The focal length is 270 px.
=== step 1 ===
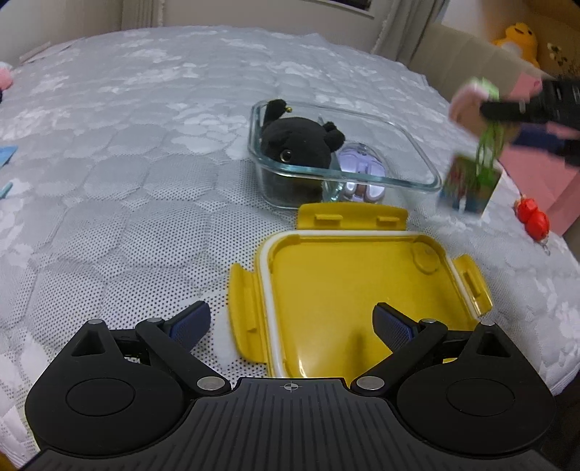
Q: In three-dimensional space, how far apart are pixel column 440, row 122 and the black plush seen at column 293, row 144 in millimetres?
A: 539 mm
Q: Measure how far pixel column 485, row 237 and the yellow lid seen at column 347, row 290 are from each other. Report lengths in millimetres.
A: 238 mm
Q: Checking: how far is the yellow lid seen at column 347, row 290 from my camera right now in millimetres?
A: 198 mm
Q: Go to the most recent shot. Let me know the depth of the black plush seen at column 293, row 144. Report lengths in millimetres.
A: 215 mm
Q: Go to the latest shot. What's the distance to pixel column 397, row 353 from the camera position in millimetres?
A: 75 mm
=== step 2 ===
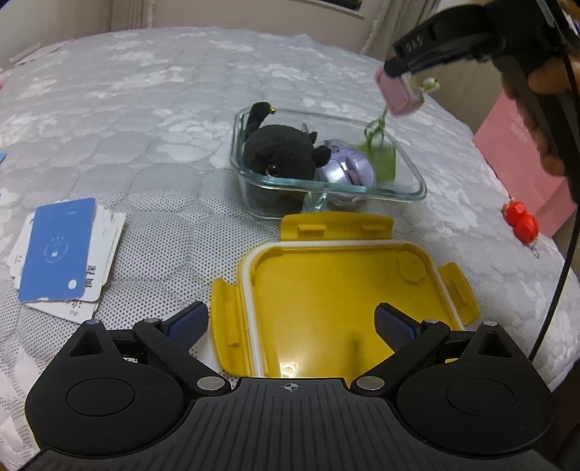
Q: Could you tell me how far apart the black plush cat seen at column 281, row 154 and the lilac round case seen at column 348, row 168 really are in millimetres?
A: 71 mm
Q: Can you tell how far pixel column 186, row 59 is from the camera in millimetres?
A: 509 mm
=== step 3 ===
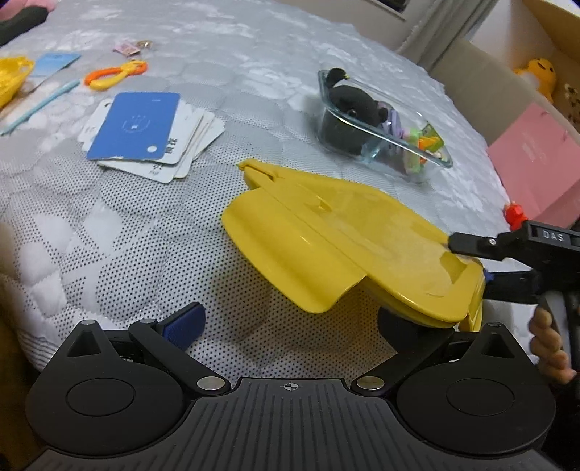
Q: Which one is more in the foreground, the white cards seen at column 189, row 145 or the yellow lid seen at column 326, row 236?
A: The yellow lid
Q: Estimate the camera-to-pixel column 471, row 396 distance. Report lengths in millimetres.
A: 47 mm
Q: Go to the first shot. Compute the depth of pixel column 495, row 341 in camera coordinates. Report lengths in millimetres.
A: 71 mm
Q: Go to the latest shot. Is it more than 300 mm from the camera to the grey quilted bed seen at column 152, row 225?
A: No
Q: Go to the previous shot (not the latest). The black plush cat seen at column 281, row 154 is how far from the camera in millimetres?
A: 216 mm
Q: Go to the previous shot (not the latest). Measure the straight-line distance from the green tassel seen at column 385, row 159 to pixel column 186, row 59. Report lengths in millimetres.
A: 543 mm
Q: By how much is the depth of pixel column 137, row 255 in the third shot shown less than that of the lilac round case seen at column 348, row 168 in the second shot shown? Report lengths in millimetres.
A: 98 mm
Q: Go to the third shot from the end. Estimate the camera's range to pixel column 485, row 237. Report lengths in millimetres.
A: 292 mm
